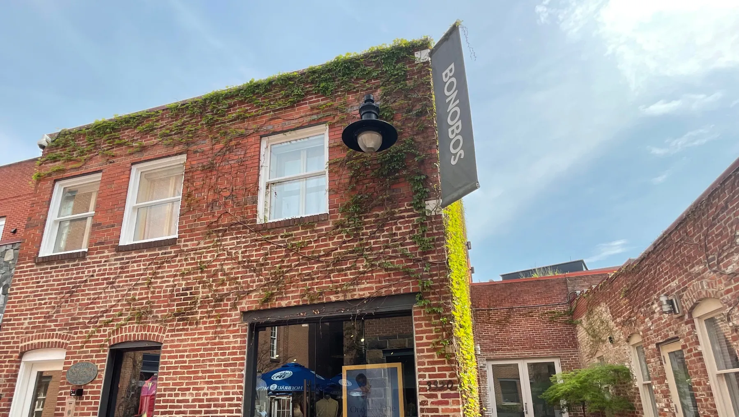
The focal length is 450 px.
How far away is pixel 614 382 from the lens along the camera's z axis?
9.53 m

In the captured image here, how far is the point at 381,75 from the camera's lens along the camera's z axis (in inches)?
266

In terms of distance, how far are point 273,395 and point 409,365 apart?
190cm

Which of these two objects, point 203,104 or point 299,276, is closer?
point 299,276

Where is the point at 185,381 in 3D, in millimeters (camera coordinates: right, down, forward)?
(-2492, 2344, 6156)

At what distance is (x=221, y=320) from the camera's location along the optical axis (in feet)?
20.5

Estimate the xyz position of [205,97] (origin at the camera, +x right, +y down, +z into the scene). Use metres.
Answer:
(-2.79, -1.90, 7.73)

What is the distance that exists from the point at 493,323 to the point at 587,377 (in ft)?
15.4

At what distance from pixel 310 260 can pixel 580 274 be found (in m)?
11.8

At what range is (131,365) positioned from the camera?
6.75 metres

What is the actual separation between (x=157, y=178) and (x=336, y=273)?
3969 millimetres

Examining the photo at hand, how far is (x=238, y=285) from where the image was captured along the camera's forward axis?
6.36 meters

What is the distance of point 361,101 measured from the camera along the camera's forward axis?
22.1 ft

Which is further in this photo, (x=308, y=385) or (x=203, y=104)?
(x=203, y=104)

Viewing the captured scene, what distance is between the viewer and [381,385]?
18.4 feet

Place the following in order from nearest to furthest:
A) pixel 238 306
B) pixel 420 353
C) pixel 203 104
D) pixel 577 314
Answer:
pixel 420 353
pixel 238 306
pixel 203 104
pixel 577 314

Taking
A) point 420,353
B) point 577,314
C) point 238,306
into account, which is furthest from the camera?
point 577,314

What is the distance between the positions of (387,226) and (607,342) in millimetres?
7472

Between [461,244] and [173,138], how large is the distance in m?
5.12

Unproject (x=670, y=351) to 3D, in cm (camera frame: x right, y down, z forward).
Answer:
(468, 222, 706)

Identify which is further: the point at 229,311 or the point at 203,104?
the point at 203,104

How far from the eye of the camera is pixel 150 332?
6.54m

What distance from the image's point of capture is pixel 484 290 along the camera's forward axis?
1498 centimetres
